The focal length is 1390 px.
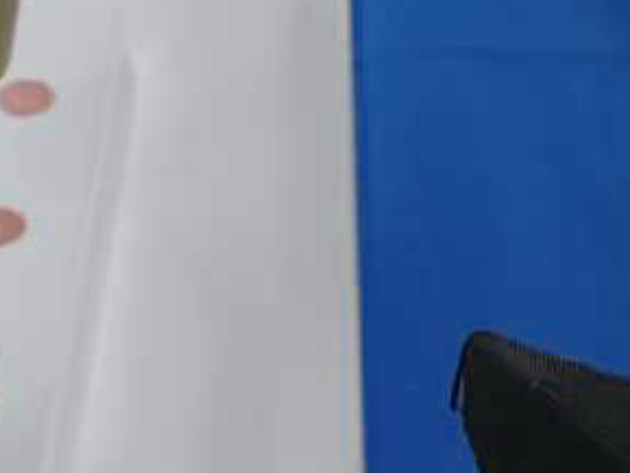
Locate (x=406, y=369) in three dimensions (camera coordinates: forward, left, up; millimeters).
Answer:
(404, -26, -39)

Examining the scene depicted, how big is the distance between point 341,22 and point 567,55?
8.2cm

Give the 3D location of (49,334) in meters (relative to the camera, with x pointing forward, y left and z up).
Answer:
(0.381, 0.074, -0.027)

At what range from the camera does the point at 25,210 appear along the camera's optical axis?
16.36 inches

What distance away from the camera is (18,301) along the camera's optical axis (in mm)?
390

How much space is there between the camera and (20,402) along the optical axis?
36.4cm

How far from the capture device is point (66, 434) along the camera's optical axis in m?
0.371

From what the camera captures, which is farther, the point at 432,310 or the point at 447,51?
the point at 447,51

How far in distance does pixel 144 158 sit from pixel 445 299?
4.39 inches

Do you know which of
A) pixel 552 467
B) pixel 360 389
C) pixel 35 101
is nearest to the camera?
pixel 552 467

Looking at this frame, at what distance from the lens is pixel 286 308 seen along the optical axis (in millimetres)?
414

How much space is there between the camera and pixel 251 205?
0.445 metres

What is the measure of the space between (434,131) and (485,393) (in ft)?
1.082

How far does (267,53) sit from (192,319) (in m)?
0.129

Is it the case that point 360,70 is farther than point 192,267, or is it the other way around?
point 360,70

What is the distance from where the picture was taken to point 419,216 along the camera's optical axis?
0.450 meters

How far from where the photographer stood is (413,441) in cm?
38.6

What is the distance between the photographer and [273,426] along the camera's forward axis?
38.3cm

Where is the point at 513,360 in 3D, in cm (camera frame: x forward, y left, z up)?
(14.8, -2.1, -1.3)

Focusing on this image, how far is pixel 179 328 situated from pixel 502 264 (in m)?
0.103

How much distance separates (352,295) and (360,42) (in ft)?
0.424

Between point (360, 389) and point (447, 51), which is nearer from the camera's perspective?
point (360, 389)

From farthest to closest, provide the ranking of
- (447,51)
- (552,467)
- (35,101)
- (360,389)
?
(447,51), (35,101), (360,389), (552,467)
